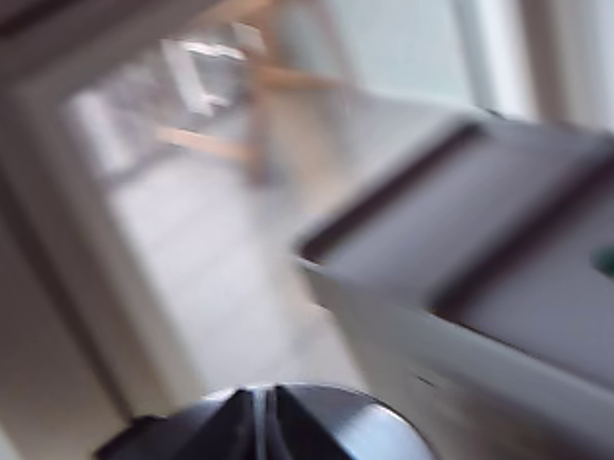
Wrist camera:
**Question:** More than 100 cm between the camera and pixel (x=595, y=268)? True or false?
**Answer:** false

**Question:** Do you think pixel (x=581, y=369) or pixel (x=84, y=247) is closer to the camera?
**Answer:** pixel (x=581, y=369)

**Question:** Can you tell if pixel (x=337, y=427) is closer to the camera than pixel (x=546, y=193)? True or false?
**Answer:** true

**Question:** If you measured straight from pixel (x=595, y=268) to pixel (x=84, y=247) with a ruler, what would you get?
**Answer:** 40.7 cm

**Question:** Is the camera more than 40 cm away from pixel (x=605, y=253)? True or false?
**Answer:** true

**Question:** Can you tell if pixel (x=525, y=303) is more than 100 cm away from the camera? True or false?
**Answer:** false

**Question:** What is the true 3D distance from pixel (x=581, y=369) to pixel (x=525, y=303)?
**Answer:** 8.1 cm

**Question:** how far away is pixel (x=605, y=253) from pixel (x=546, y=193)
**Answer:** 9.3 cm

